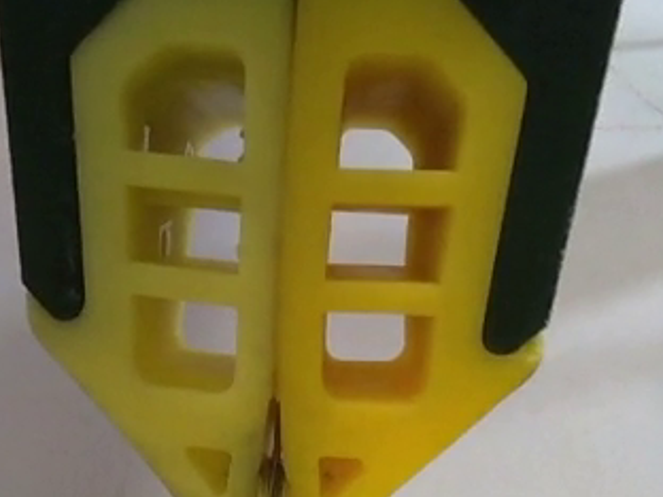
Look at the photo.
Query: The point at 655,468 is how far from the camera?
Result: 0.272 metres
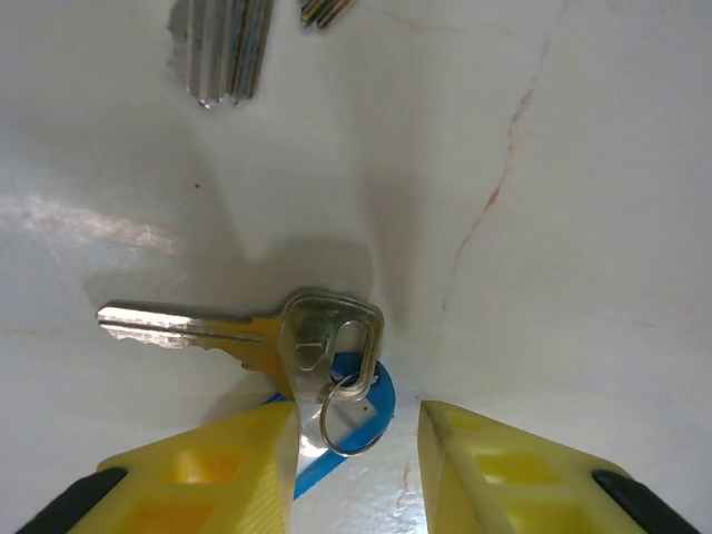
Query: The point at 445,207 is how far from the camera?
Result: 0.079 metres
